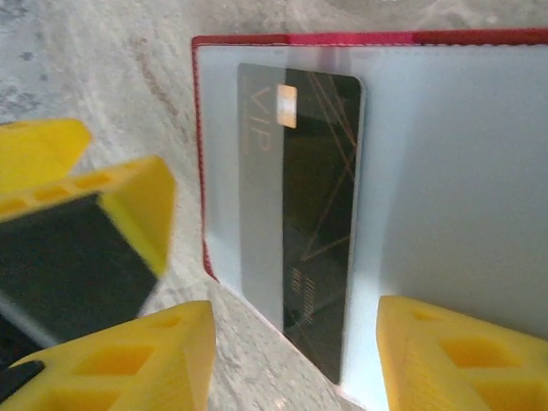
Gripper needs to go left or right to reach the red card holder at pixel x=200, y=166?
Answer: left
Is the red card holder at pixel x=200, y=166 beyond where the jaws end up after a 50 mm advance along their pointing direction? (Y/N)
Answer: Y
